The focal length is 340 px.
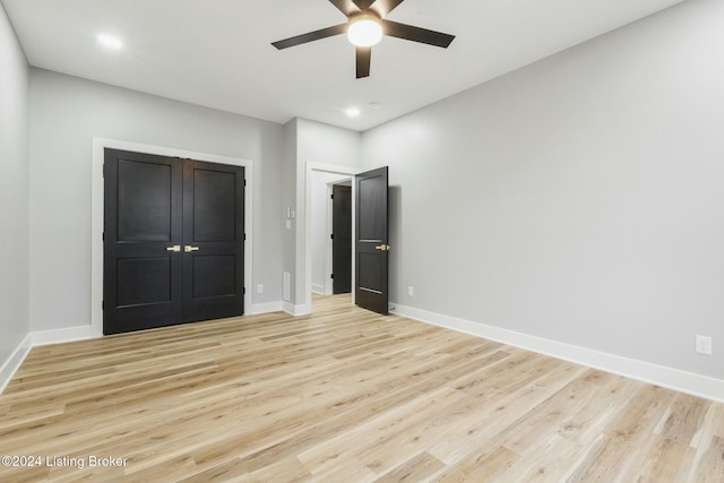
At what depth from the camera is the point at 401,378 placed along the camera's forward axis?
2602 mm

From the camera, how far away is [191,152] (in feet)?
14.0

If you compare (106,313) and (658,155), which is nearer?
(658,155)

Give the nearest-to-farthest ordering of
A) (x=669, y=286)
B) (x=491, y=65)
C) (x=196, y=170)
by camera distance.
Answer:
1. (x=669, y=286)
2. (x=491, y=65)
3. (x=196, y=170)

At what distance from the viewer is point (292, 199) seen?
4.77 meters

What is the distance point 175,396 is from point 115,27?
9.70 feet

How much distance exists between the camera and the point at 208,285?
4.39 metres

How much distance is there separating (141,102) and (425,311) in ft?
14.1

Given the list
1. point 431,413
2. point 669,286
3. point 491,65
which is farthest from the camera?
point 491,65

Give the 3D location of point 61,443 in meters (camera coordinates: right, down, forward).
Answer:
(-1.58, 1.06, 1.76)

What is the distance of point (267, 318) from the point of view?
4.51m

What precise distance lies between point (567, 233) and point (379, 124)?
3102mm

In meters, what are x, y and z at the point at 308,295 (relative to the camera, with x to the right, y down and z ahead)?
(-0.77, 0.78, 4.81)

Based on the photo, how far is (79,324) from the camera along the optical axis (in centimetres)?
358

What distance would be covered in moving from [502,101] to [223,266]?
12.9 ft

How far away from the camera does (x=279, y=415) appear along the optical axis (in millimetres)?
2051

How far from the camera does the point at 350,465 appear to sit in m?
1.60

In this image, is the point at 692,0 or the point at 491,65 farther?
the point at 491,65

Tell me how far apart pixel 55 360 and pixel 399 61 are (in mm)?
4170

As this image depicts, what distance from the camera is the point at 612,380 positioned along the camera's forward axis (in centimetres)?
258

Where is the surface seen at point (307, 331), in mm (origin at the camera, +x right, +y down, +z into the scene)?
(-635, 1048, 3883)

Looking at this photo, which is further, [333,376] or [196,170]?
[196,170]

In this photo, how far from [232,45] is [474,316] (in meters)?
3.64
